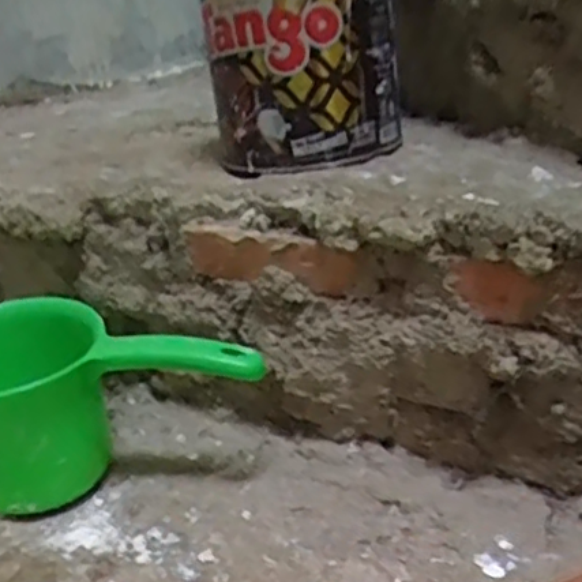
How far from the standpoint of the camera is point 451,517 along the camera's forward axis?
54.3cm

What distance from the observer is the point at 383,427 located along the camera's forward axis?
0.567 meters

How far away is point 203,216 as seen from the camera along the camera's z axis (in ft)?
1.863

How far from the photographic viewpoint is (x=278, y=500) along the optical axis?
569mm

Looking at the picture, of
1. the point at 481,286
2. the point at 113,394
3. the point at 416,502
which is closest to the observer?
the point at 481,286

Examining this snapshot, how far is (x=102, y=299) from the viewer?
618 millimetres

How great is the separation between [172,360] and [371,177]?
191 millimetres

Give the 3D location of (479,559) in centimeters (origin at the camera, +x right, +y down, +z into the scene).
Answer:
(12.4, 17.7, 51.6)

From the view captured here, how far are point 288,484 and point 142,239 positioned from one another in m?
0.214

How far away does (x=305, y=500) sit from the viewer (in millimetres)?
566

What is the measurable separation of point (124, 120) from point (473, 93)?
0.369m

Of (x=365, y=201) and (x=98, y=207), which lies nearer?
(x=365, y=201)

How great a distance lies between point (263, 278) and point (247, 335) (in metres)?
0.051

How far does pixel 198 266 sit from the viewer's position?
580 millimetres

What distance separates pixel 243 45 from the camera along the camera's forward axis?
0.560m

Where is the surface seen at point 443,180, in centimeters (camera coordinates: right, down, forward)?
(10.1, -7.3, 53.1)

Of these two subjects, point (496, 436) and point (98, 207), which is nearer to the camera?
point (496, 436)

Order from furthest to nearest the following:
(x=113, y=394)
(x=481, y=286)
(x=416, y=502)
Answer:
(x=113, y=394)
(x=416, y=502)
(x=481, y=286)

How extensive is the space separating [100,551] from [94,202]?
0.849ft

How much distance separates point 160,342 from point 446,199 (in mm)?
213

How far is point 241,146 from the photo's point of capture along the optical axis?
0.599 metres

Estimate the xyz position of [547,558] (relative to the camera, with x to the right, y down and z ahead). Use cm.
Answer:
(16.6, 17.3, 51.1)

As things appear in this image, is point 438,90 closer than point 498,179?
No
